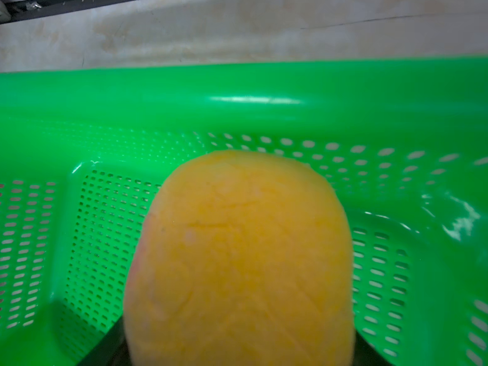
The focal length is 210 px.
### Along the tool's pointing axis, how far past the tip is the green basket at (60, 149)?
~4.3 in

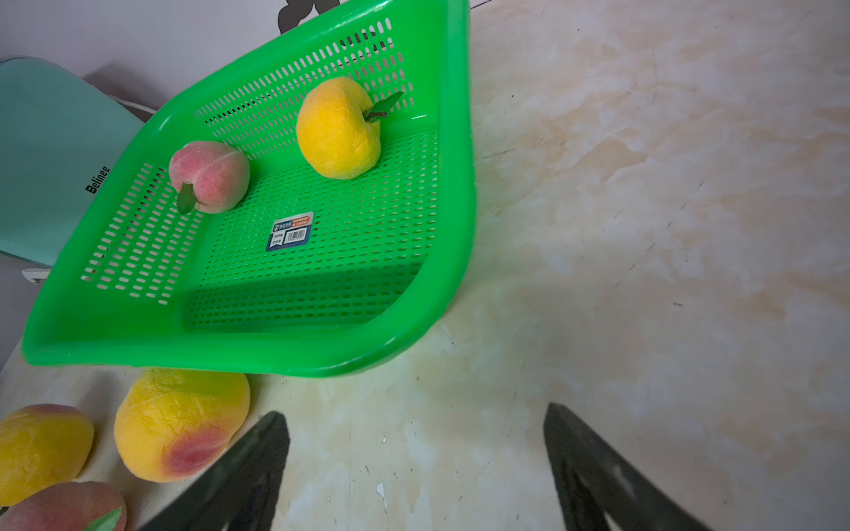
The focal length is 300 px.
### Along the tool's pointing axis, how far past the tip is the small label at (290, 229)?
~8.6 in

